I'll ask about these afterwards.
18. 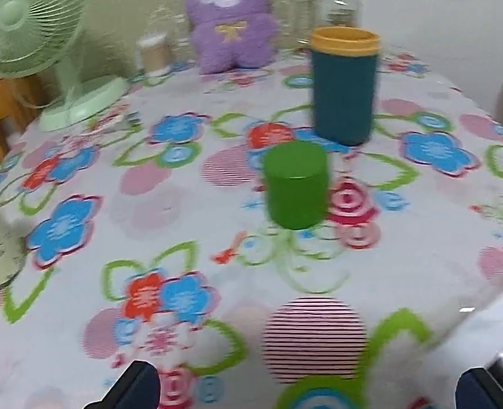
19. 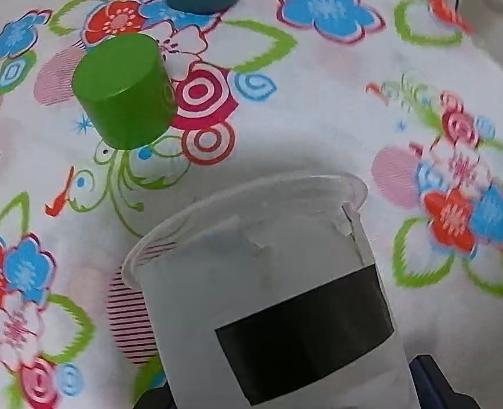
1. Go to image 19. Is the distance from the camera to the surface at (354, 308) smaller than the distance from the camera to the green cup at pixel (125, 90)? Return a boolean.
true
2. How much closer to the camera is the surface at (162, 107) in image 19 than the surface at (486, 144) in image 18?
0.132 metres
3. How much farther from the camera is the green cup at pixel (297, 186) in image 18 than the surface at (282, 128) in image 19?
0.038 metres
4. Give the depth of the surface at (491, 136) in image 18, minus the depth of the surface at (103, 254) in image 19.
0.162 metres
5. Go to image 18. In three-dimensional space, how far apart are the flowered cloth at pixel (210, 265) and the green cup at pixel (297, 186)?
0.079 metres
